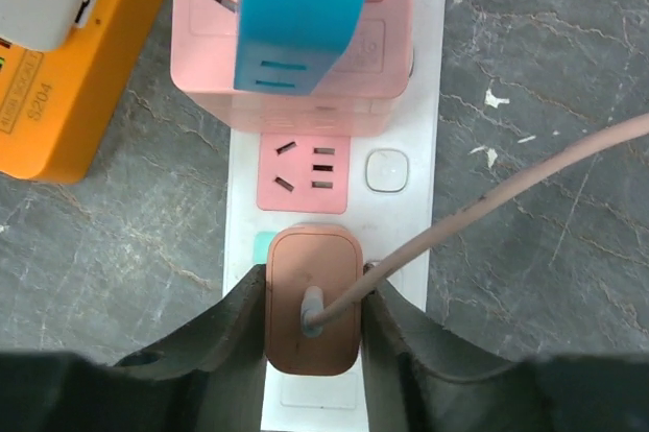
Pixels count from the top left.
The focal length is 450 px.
Would rotating the camera to the left push the white adapter @ 27,5 further from the centre of view? no
From the camera's view, the space between the white adapter @ 27,5 and the pink adapter @ 347,110 lies on which side of the pink adapter @ 347,110, left or right? left
